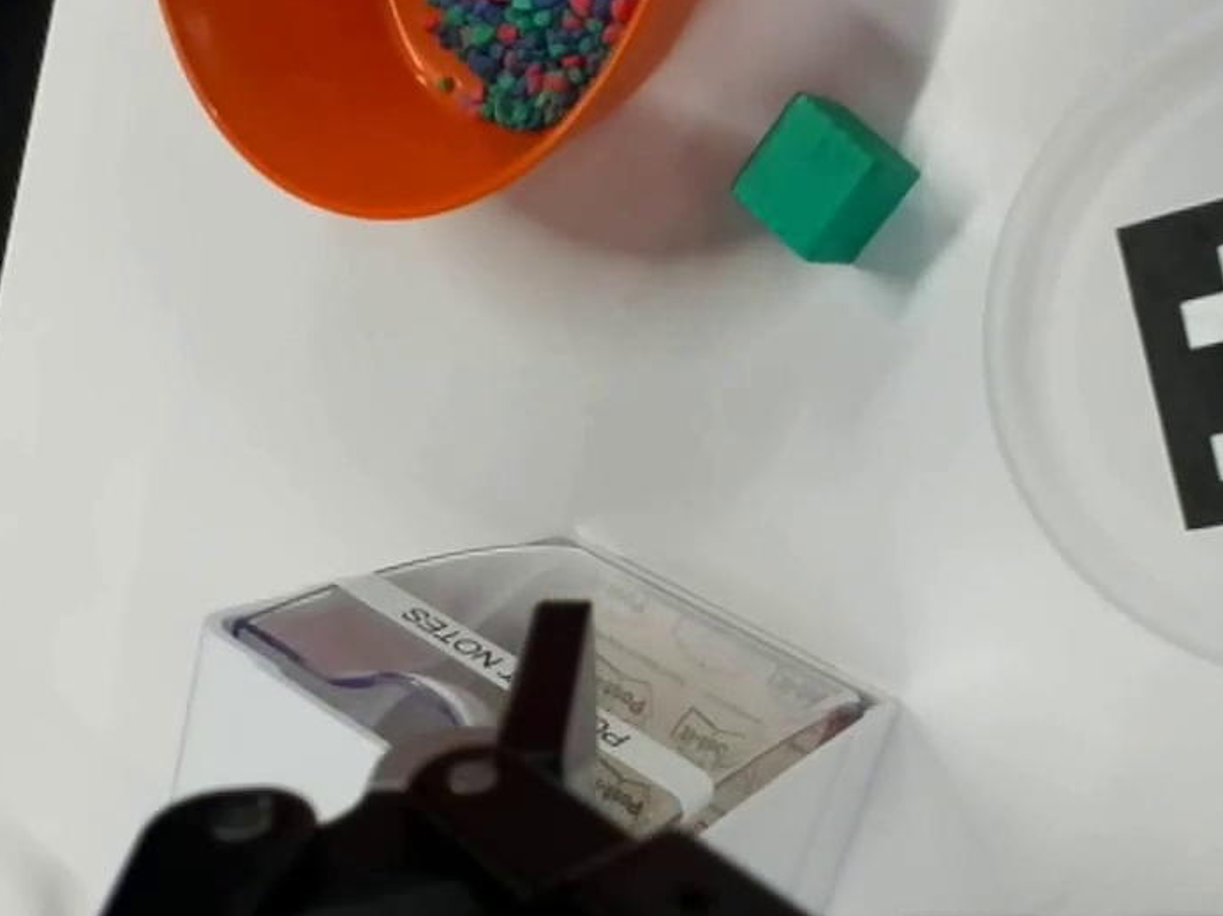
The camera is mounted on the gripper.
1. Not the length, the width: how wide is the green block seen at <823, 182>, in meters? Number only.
0.037
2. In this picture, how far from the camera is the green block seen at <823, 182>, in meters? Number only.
0.314
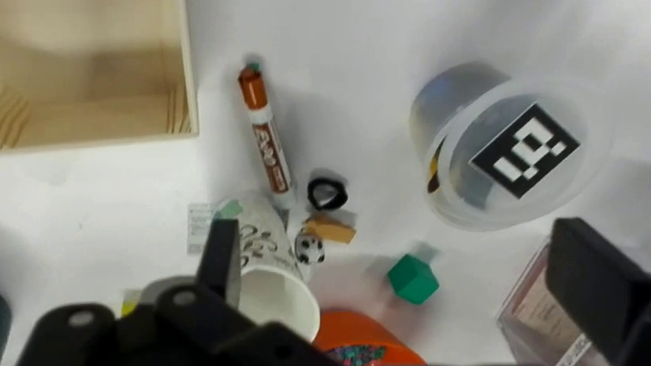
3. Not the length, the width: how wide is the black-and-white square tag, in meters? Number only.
0.056
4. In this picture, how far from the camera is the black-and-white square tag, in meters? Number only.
0.398
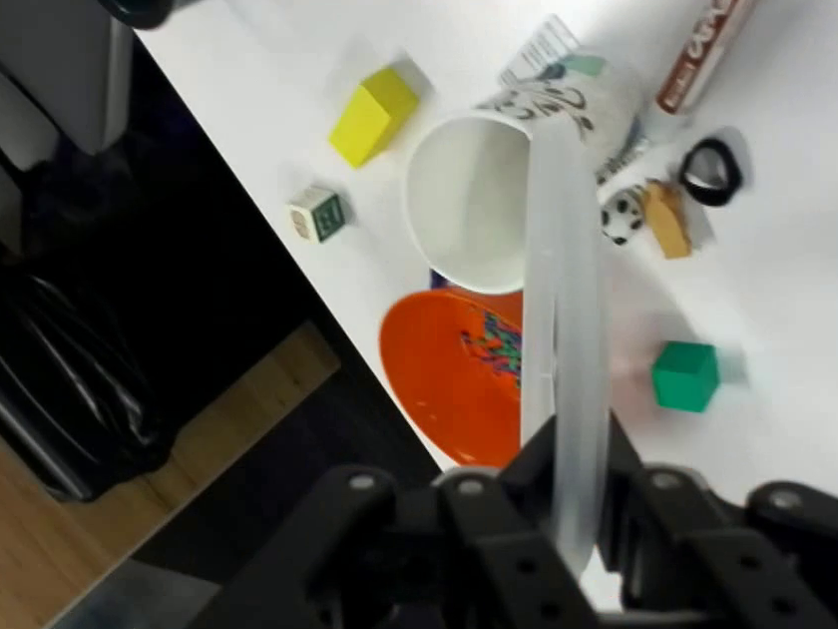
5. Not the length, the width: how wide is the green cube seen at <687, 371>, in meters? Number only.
0.041
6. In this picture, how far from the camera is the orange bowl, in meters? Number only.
0.551
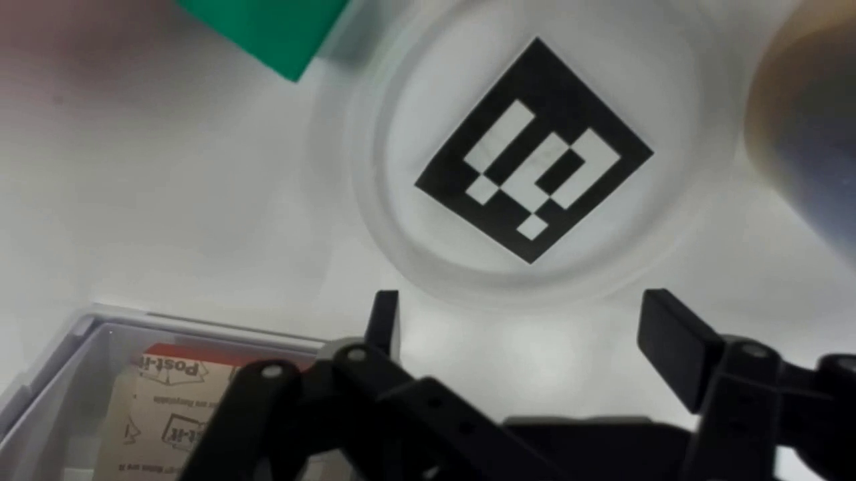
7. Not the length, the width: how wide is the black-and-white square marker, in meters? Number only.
0.056
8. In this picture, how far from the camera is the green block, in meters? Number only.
0.102
